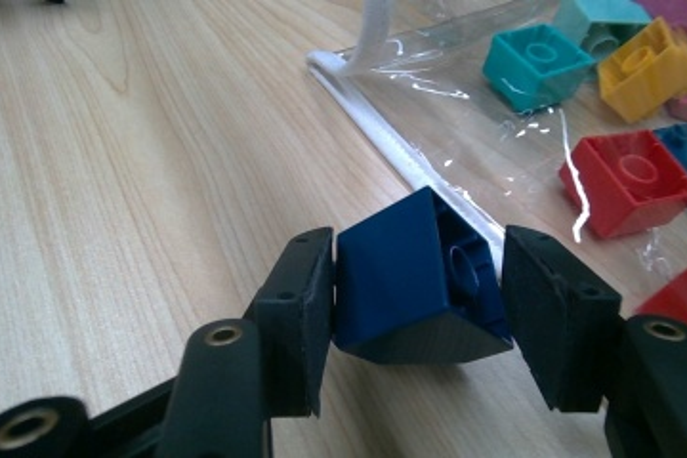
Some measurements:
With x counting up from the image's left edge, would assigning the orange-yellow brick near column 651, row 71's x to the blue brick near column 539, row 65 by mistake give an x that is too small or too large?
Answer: too large
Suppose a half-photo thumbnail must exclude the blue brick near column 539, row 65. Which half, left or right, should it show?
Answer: left
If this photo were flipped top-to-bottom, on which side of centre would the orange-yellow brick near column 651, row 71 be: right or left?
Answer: right
